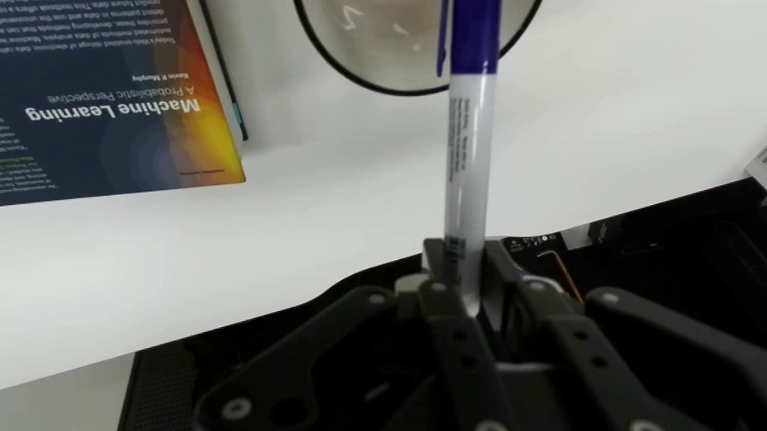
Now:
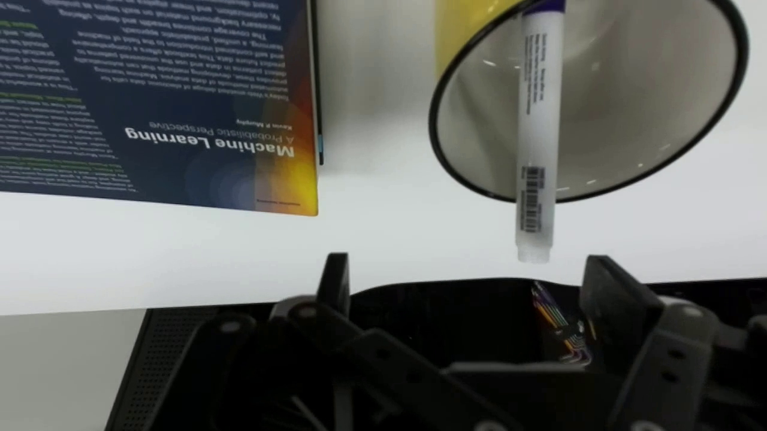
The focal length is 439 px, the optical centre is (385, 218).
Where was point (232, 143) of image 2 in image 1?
[136, 107]
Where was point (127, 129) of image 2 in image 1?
[27, 110]
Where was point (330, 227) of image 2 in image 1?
[276, 215]
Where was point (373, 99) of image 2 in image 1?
[274, 54]
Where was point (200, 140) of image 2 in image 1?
[103, 109]
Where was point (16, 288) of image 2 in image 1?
out of view
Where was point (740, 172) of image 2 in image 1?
[644, 69]
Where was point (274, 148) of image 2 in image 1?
[178, 104]
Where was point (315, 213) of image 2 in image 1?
[242, 179]
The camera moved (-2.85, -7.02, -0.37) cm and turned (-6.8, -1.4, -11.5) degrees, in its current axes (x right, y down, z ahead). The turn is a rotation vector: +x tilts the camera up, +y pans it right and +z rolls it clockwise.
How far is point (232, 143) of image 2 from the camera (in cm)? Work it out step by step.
Same point in image 1: (136, 107)
Lens distortion: small
With the camera's turn undone = (136, 107) rotated by (6.8, 1.4, 11.5) degrees = (172, 3)
Shift in y = 3 - 143 = -140 px
Pixels from centre = 3 - 218 = -215 px
Depth = (focal length × move down - pixels from centre × move ahead) / shift = (439 × (-7.02) - (-215) × (-0.37)) / (-140) = (-3081.78 - 79.55) / (-140) = -3161.33 / (-140) = 22.6 cm
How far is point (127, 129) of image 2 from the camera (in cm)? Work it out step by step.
Same point in image 1: (27, 110)
Lens distortion: small
With the camera's turn undone = (27, 110) rotated by (6.8, 1.4, 11.5) degrees = (63, -16)
Shift in y = -16 - 129 = -145 px
Pixels from centre = -16 - 218 = -234 px
Depth = (focal length × move down - pixels from centre × move ahead) / shift = (439 × (-7.02) - (-234) × (-0.37)) / (-145) = (-3081.78 - 86.58) / (-145) = -3168.36 / (-145) = 21.9 cm
